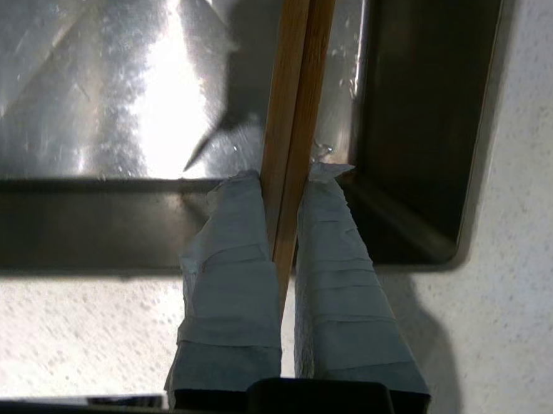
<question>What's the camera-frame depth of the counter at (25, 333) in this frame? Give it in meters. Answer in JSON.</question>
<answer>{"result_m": 0.267}</answer>
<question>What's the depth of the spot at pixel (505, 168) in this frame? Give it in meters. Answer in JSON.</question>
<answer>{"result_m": 0.286}</answer>
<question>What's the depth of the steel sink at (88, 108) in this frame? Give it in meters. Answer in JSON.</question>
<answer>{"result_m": 0.430}</answer>
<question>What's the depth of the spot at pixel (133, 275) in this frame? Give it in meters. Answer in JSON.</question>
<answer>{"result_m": 0.267}</answer>
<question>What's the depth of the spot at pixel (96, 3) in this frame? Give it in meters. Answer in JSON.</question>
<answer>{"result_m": 0.408}</answer>
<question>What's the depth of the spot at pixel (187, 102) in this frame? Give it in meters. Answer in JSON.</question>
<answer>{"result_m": 0.444}</answer>
